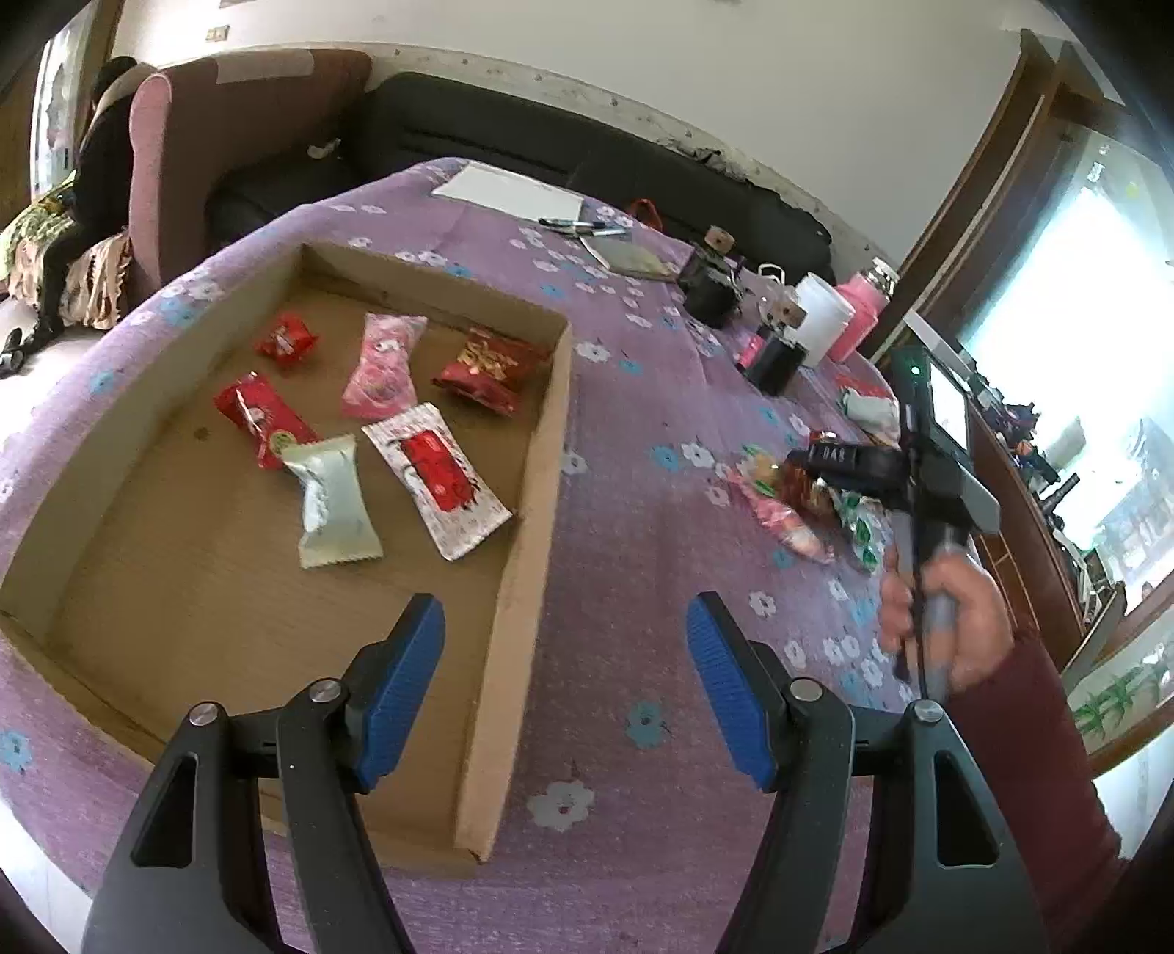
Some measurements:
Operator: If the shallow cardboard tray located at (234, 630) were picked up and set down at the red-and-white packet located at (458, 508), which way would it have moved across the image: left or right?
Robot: Right.
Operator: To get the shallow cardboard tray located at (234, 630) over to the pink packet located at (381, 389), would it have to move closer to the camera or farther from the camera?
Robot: Farther.
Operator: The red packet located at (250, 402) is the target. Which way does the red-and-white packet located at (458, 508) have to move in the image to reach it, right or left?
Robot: Left.
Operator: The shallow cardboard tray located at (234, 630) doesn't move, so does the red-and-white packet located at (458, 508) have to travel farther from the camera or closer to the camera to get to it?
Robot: Closer.
